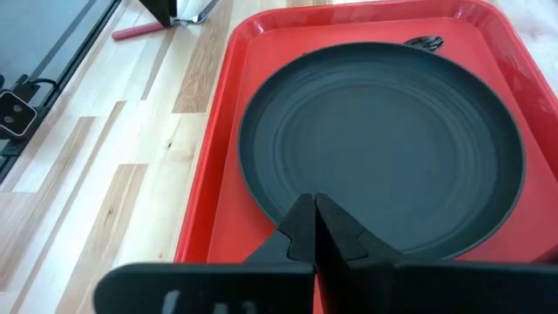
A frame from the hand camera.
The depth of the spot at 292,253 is 6 cm.
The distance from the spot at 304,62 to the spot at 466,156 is 19 cm.
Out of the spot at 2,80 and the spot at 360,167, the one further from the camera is the spot at 2,80.
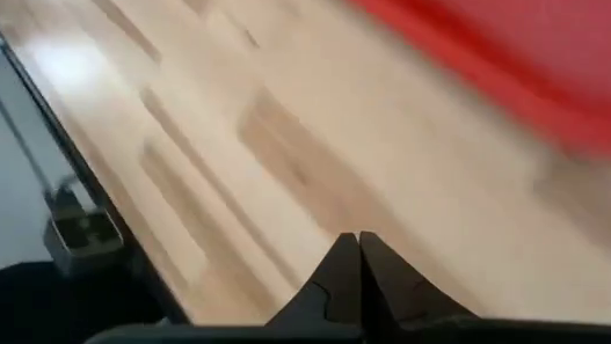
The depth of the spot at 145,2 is 31 cm.
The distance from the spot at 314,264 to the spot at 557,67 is 15 cm.
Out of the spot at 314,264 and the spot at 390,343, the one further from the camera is the spot at 314,264.
